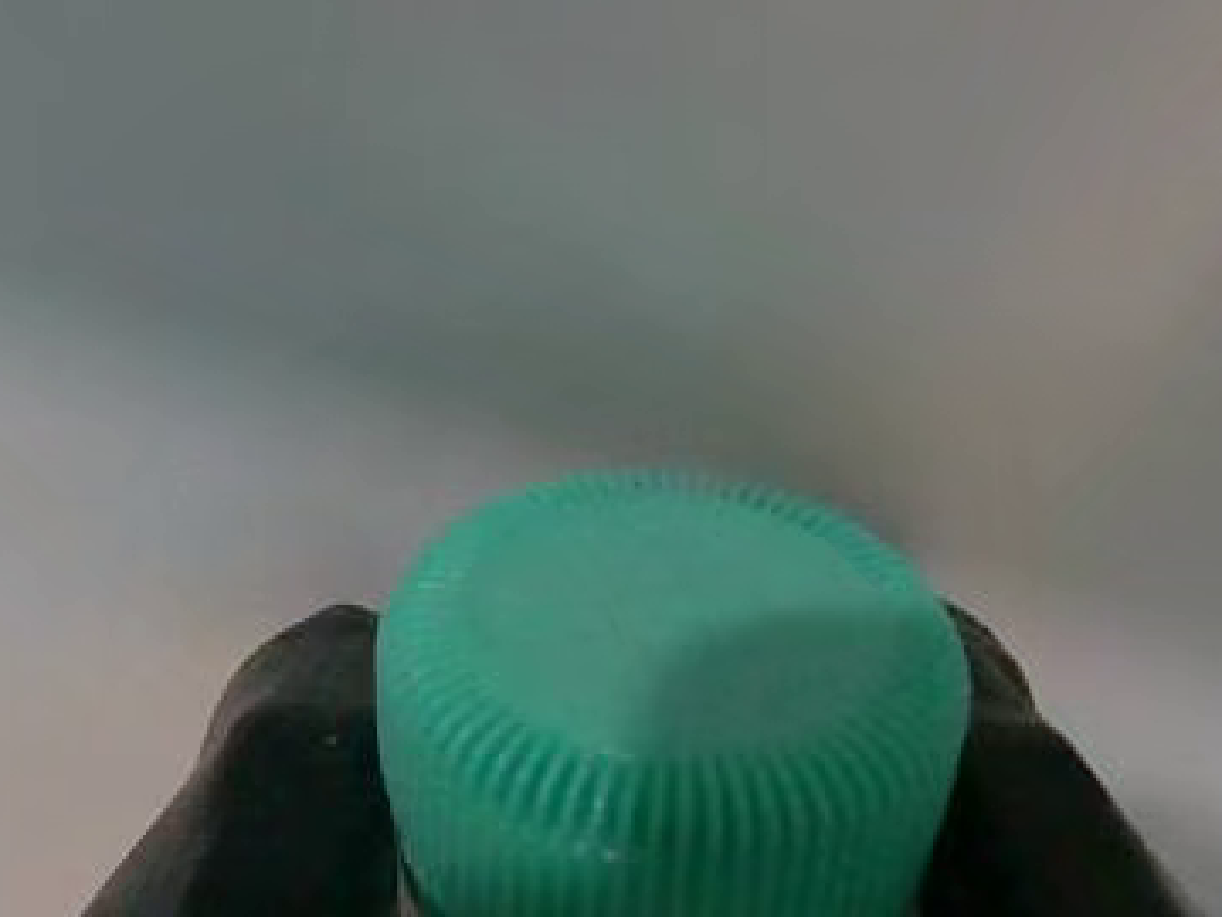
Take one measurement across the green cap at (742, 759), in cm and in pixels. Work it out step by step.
Actual size ≈ 2.8 cm
Edges: (385, 759), (955, 759)
Apparent size = 955 − 385 = 570 px
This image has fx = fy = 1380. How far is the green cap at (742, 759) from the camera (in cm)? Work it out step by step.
Distance = focal length × actual size ÷ apparent size = 1380 × 2.8 ÷ 570 = 6.8 cm
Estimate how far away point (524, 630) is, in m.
0.070
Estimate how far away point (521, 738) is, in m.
0.065
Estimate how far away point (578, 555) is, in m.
0.076
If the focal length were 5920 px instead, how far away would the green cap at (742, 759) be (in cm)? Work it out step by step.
Distance = focal length × actual size ÷ apparent size = 5920 × 2.8 ÷ 570 = 29.1 cm
